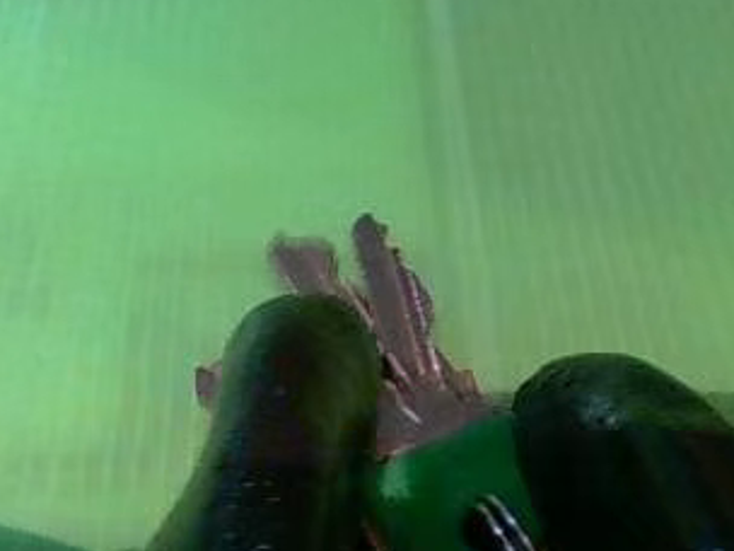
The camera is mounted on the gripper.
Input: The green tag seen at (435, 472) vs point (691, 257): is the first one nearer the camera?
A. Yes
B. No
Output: A
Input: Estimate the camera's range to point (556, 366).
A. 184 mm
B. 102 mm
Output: B
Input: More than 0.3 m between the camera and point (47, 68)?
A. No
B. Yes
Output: A
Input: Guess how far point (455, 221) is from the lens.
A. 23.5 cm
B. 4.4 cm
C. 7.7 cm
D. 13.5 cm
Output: D
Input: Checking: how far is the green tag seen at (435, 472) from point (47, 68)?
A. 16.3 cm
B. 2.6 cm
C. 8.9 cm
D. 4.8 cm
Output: C
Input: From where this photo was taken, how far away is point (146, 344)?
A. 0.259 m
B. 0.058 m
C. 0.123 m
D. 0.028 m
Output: C
